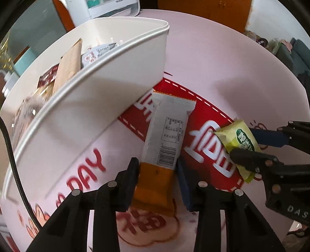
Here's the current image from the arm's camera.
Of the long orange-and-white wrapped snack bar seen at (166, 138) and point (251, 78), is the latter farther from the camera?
yes

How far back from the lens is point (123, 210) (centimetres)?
The estimated depth of point (123, 210) from the camera is 6.2 centimetres.

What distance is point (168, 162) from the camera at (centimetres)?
Seen from the camera, point (168, 162) lies at a depth of 11.1 centimetres.

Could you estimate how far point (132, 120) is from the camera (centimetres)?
From where the picture was taken, point (132, 120) is about 14.4 centimetres away.

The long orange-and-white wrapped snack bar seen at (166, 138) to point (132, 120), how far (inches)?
The long orange-and-white wrapped snack bar seen at (166, 138) and point (132, 120) sit about 2.0 inches from each other.

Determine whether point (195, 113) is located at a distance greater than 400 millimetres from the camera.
no

